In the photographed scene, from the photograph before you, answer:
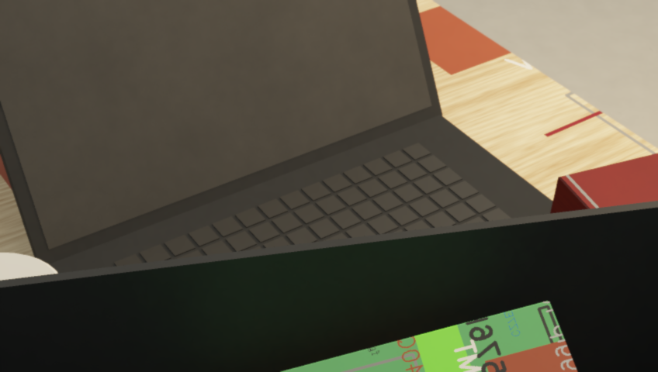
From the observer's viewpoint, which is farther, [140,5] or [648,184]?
[140,5]

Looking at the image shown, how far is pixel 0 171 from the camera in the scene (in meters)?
0.823

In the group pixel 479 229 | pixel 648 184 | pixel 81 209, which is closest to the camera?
pixel 479 229

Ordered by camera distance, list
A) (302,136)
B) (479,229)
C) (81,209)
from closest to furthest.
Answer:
(479,229), (81,209), (302,136)

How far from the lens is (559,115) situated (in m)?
0.913

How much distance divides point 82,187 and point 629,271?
0.392m

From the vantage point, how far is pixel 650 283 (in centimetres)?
49.9

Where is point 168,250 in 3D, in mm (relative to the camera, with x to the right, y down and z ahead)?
(-110, 45, 743)

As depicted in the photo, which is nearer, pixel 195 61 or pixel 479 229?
pixel 479 229

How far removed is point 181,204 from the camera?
0.774m

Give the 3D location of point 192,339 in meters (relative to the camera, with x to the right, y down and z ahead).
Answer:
(-0.058, 0.065, 0.455)

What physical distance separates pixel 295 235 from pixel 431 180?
122 mm

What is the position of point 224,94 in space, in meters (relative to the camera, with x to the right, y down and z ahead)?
(-0.076, -0.066, 0.784)

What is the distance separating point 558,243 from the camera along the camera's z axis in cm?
46.9

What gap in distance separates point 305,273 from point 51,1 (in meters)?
0.357

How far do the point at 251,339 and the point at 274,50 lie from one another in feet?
1.241

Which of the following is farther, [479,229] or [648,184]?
[648,184]

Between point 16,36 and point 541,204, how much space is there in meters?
0.390

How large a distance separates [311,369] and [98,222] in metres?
0.365

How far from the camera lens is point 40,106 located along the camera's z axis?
2.348 ft

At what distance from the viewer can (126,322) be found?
0.440 metres

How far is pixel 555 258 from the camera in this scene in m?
0.474

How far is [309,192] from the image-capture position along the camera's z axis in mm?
797
